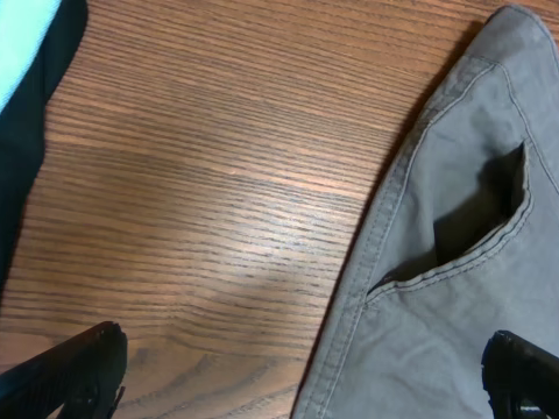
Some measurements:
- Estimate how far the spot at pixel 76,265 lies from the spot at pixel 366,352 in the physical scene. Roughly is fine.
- Somewhere around 15 cm.
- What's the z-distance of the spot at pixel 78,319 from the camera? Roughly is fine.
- The camera is 18 cm from the spot at pixel 78,319.
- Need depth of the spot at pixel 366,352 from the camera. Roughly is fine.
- Its depth is about 20 cm.
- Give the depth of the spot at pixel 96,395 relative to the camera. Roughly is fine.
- Looks like 9 cm.
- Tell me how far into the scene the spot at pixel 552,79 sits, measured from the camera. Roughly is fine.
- About 22 cm.
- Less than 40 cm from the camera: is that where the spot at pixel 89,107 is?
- Yes
